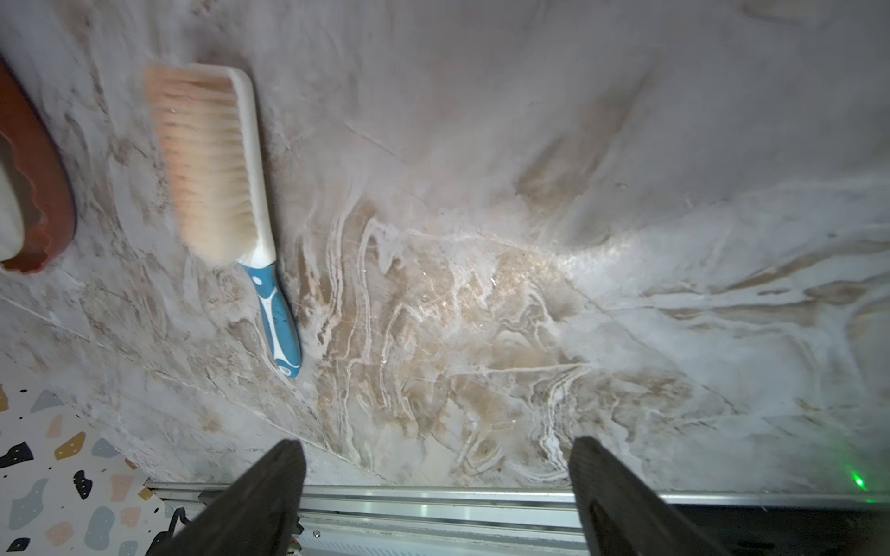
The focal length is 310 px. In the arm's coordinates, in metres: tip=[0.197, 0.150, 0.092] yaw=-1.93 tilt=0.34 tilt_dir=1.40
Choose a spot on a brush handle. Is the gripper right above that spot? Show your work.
Brush handle: at (279, 325)
Going straight down, the gripper lands at: (493, 300)
Error right in the image ≈ -0.137 m
Error up in the image ≈ -0.041 m
Image right, in the arm's axes = (cos(yaw), sin(yaw)) = (cos(-1.93), sin(-1.93)) = (-0.352, -0.936)
Image up, in the arm's axes = (-sin(yaw), cos(yaw)) = (0.936, -0.352)
Move = error right × image right + error up × image up = -0.137 × (-0.352, -0.936) + (-0.041) × (0.936, -0.352) = (0.010, 0.143) m
Target = tip + move = (0.197, 0.150) + (0.010, 0.143) = (0.207, 0.293) m
Distance to move = √(0.010² + 0.143²) = 0.143 m
Lined up (within 0.02 m)? 0.143 ≥ 0.02, so no
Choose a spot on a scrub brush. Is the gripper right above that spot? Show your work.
Scrub brush: at (199, 97)
Going straight down, the gripper lands at: (493, 300)
Error right in the image ≈ -0.125 m
Error up in the image ≈ 0.086 m
Image right, in the arm's axes = (cos(yaw), sin(yaw)) = (cos(-1.93), sin(-1.93)) = (-0.352, -0.936)
Image up, in the arm's axes = (-sin(yaw), cos(yaw)) = (0.936, -0.352)
Move = error right × image right + error up × image up = -0.125 × (-0.352, -0.936) + 0.086 × (0.936, -0.352) = (0.124, 0.087) m
Target = tip + move = (0.197, 0.150) + (0.124, 0.087) = (0.321, 0.237) m
Distance to move = √(0.124² + 0.087²) = 0.151 m
Lined up (within 0.02 m)? 0.151 ≥ 0.02, so no
